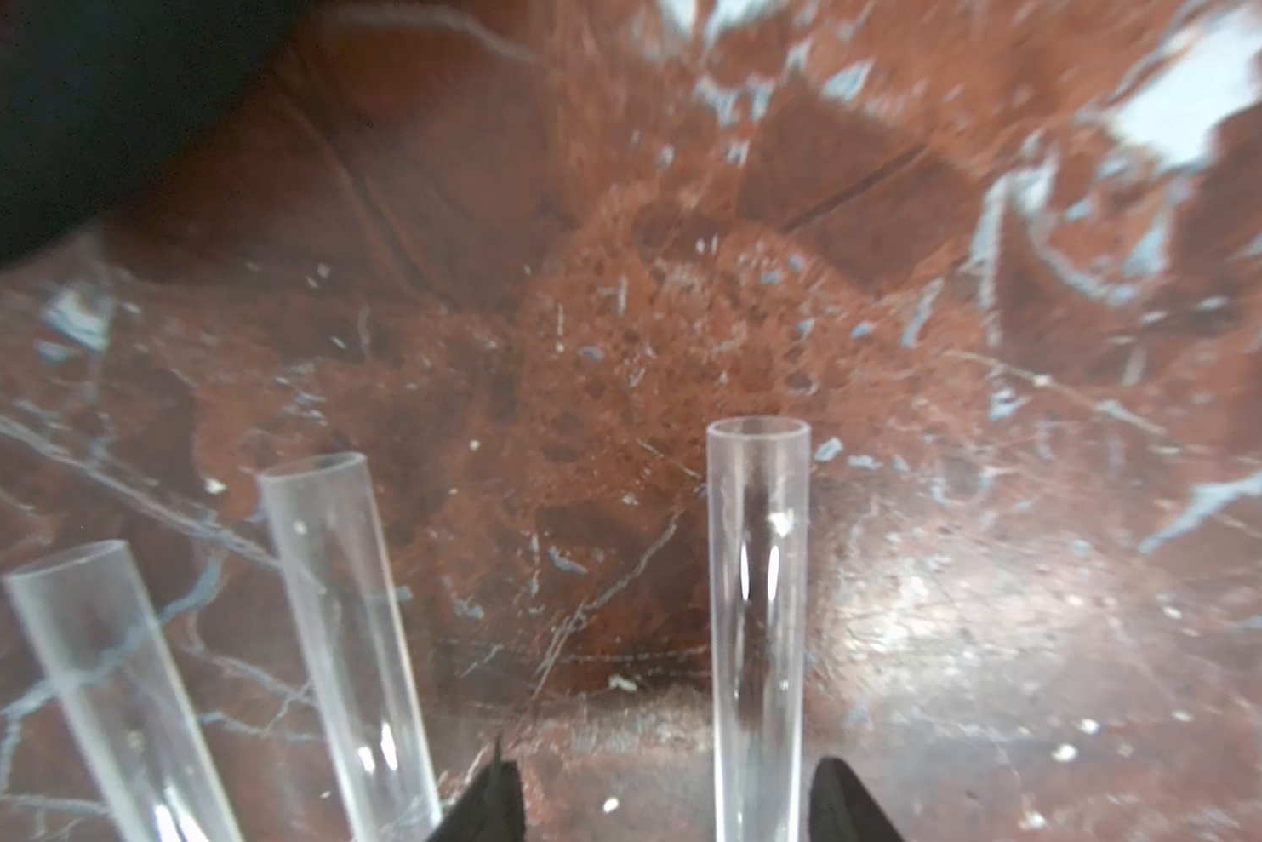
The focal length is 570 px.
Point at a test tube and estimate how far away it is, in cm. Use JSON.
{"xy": [316, 493], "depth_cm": 9.9}
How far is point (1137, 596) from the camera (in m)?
0.10
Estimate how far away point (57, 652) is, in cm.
11.1
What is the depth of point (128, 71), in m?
0.07
